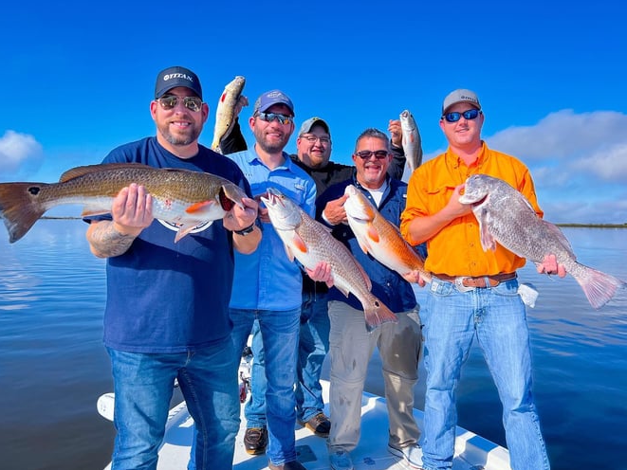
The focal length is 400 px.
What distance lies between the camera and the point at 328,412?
5.40 m

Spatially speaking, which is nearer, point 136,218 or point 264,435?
point 136,218

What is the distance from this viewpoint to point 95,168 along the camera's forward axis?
106 inches

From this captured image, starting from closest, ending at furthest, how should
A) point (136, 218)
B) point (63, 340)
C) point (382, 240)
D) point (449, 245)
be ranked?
1. point (136, 218)
2. point (449, 245)
3. point (382, 240)
4. point (63, 340)

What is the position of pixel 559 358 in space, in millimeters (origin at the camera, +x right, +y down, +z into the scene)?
(5819, 2930, 9499)

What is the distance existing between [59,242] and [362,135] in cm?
4691

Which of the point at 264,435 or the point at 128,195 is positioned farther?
the point at 264,435

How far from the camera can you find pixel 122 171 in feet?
8.81

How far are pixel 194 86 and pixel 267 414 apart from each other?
305 cm

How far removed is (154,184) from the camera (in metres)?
2.70

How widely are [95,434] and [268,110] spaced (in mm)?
5514

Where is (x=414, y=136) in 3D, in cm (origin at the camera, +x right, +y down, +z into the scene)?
(152, -148, 604)

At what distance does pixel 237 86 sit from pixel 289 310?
3540 millimetres

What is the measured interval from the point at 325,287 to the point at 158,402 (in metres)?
3.16

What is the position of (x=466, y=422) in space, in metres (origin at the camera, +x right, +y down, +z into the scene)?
(2.60, 3.19, 6.84)

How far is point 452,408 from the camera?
3545mm

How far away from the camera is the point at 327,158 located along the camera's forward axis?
6.23m

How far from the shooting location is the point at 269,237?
165 inches

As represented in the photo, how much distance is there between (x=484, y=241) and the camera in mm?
3439

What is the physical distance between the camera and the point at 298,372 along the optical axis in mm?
5410

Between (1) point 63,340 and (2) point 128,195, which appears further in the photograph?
(1) point 63,340

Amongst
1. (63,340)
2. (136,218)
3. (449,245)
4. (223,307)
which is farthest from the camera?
(63,340)

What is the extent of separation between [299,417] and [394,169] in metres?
3.95
